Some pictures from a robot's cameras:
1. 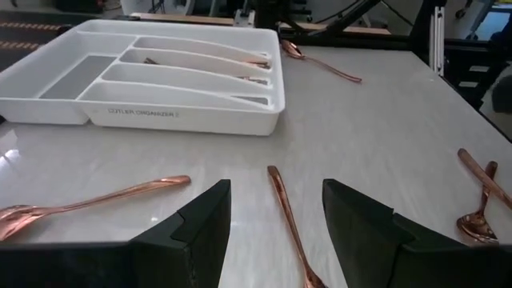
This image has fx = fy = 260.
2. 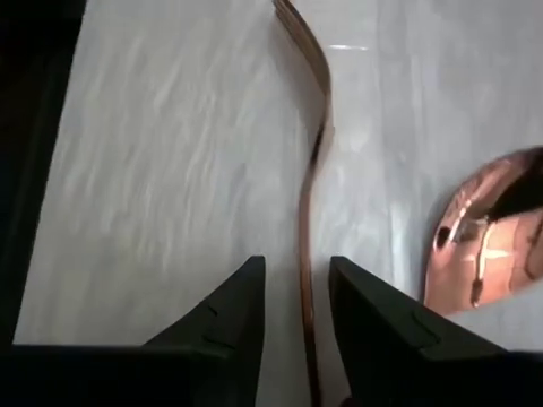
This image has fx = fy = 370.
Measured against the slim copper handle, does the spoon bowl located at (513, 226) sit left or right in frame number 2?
right
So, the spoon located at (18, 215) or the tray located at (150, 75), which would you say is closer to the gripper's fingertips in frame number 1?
spoon
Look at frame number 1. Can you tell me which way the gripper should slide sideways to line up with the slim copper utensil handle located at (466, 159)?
right
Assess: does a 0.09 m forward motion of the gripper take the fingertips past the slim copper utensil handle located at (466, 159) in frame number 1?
Nope
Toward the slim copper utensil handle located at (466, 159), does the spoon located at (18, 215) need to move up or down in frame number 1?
up
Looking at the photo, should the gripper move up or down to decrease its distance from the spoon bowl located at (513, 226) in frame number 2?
up
